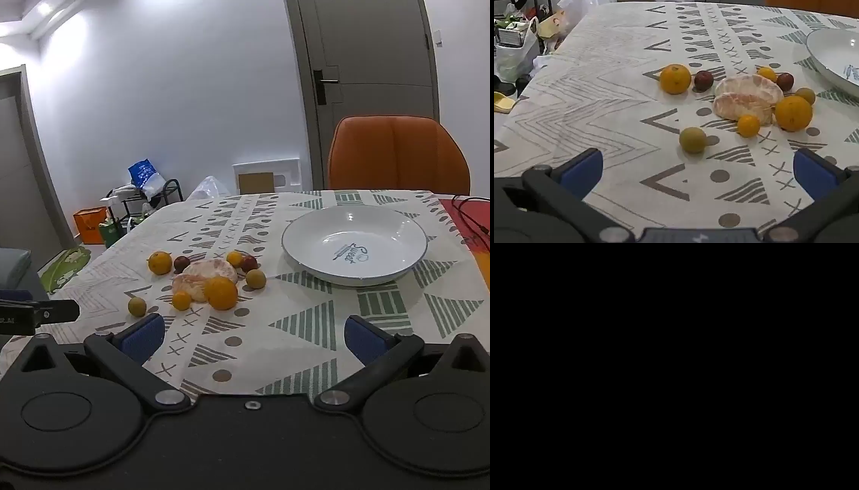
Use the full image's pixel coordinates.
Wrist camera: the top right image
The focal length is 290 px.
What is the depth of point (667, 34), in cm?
49.4
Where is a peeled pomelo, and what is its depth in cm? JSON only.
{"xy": [747, 98], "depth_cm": 33.9}
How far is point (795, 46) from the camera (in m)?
0.492
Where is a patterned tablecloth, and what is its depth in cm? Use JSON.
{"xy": [609, 94], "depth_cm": 34.8}
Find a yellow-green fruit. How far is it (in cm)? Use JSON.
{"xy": [692, 140], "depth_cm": 28.1}
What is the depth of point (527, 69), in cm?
154.1
